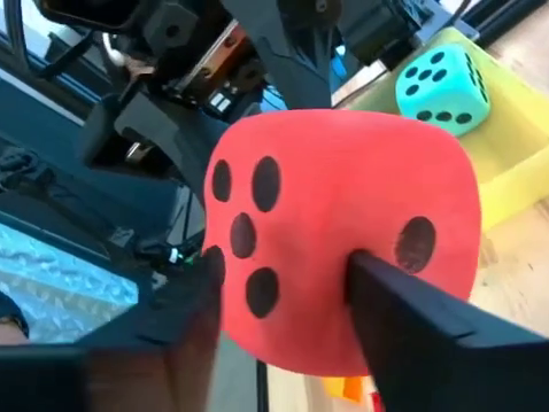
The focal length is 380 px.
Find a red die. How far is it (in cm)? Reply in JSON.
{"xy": [334, 183], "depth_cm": 9.4}
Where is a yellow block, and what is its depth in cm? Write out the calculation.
Location: (345, 388)
Edges: (325, 389), (362, 389)
Size in the image = 362 - 325 = 37 px
Actual size ≈ 3.9 cm
Distance = focal length × actual size / size in the image = 380 × 3.9 / 37 = 40.1 cm
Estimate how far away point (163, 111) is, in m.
0.174
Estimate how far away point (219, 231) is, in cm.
11.8
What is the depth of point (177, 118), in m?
0.179
